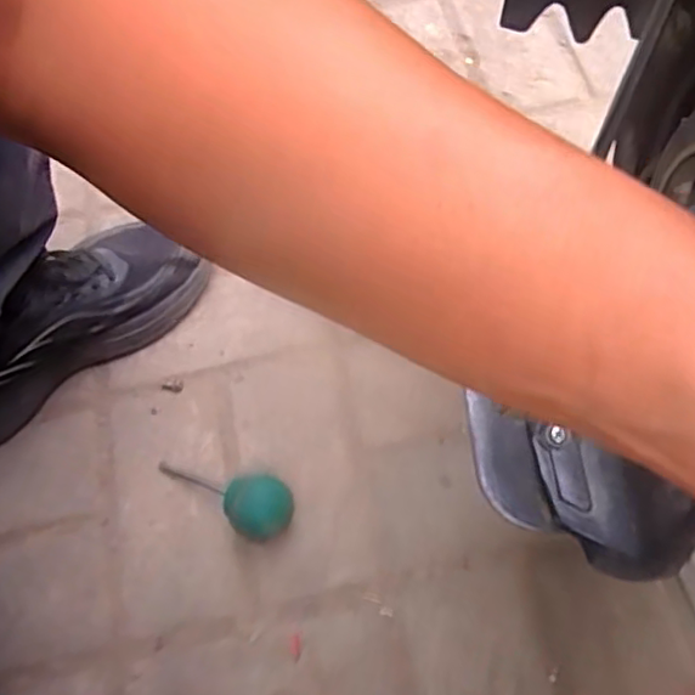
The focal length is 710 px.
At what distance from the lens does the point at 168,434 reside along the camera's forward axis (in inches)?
23.23

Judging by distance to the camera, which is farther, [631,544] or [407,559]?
[407,559]

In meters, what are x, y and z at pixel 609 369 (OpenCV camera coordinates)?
(0.052, 0.005, 0.139)

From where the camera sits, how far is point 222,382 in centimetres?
60.2

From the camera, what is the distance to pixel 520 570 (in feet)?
1.692

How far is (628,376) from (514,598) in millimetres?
417

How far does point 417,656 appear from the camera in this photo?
50.4 centimetres

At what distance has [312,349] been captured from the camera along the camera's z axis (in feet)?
1.965

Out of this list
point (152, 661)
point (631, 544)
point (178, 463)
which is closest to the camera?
point (631, 544)

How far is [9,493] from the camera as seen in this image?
597mm

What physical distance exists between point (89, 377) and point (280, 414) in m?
0.170

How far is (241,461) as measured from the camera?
1.908ft

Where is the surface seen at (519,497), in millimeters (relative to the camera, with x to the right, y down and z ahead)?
(75, 65, 307)

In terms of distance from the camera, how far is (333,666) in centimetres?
50.9

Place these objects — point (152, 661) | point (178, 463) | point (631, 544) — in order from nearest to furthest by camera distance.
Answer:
1. point (631, 544)
2. point (152, 661)
3. point (178, 463)

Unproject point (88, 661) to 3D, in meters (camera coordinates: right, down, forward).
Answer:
(-0.185, 0.224, 0.526)

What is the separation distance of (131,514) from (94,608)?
0.230ft

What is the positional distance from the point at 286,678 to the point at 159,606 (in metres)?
0.108

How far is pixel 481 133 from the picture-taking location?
15.3 cm

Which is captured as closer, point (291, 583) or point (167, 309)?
point (291, 583)

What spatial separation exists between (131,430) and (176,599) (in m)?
0.140

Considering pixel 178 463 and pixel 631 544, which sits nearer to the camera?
pixel 631 544

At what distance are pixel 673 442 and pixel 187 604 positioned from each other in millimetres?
471
